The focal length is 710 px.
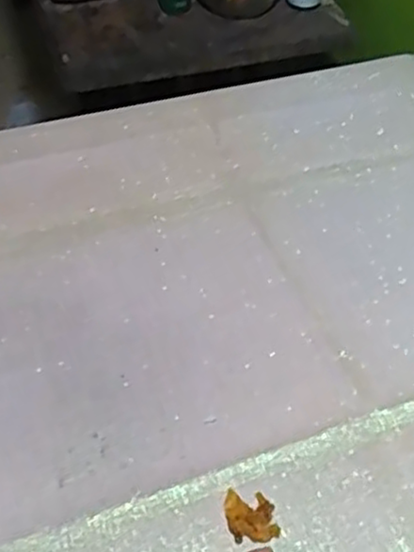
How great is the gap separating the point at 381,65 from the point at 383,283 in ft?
1.04

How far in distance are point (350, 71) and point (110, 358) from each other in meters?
0.45

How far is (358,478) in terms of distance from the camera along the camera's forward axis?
52.4cm

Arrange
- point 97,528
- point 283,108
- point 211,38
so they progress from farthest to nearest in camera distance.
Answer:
point 211,38, point 283,108, point 97,528

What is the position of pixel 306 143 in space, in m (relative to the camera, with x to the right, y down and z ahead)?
(0.105, -0.141, 0.743)

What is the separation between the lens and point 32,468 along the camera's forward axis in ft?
1.73

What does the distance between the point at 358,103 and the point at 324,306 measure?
0.902ft

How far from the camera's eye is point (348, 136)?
2.457 feet

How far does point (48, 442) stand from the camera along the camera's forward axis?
53.9cm

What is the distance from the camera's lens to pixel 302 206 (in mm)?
692

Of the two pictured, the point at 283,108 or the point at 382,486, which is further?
the point at 283,108

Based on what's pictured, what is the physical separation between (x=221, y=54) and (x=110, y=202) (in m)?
0.29

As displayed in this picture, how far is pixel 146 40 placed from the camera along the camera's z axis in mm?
873

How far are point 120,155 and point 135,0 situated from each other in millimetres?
284

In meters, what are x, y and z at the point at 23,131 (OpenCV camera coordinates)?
(-0.193, -0.153, 0.747)

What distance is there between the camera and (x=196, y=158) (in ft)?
2.39

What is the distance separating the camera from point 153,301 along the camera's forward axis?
24.49 inches

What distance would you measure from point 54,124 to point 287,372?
0.38m

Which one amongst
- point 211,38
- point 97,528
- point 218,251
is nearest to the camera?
point 97,528

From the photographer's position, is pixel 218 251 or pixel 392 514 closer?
pixel 392 514

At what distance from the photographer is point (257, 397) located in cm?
56.6

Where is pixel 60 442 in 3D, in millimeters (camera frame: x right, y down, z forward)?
(-108, 122, 540)

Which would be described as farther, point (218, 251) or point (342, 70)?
point (342, 70)
